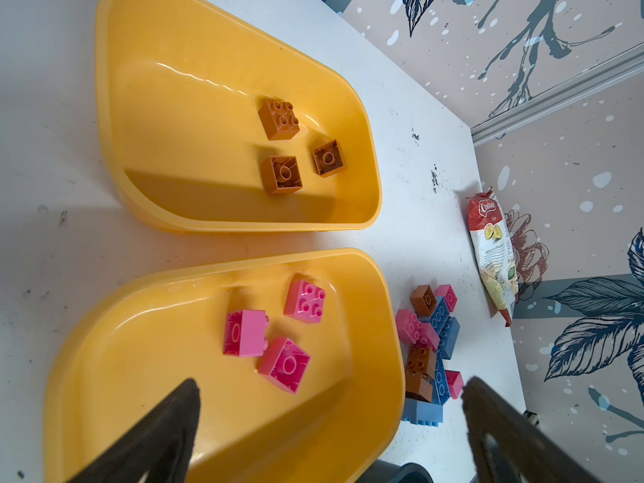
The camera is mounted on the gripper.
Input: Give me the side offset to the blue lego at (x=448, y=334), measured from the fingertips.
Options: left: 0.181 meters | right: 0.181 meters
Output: right: 0.181 meters
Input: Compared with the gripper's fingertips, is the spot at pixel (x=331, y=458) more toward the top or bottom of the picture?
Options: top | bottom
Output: bottom
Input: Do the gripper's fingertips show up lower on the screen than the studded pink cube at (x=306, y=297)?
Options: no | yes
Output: yes
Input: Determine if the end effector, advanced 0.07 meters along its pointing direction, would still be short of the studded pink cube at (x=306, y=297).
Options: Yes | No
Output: Yes
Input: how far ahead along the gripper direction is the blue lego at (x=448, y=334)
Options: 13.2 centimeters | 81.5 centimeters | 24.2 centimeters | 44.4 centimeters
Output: 24.2 centimeters
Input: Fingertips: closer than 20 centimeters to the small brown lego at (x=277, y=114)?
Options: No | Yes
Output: No
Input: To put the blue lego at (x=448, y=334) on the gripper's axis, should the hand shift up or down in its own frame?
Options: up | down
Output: down
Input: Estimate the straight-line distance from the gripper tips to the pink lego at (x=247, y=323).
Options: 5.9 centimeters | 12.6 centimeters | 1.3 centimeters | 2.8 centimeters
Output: 12.6 centimeters
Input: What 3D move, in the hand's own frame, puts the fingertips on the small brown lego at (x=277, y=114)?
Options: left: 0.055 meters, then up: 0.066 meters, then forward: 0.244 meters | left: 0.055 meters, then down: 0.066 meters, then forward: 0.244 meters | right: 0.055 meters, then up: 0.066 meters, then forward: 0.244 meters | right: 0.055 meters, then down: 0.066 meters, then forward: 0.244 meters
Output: left: 0.055 meters, then up: 0.066 meters, then forward: 0.244 meters
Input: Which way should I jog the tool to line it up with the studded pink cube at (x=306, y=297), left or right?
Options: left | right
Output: left
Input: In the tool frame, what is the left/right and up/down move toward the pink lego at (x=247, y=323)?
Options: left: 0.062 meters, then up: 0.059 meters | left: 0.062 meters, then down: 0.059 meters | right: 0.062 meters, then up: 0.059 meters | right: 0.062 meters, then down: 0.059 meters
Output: left: 0.062 meters, then down: 0.059 meters
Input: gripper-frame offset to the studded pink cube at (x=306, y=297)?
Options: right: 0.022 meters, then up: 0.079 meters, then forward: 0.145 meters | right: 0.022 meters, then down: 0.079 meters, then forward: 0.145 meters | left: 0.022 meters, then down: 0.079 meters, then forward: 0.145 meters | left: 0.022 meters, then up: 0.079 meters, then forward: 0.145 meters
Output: left: 0.022 meters, then down: 0.079 meters, then forward: 0.145 meters
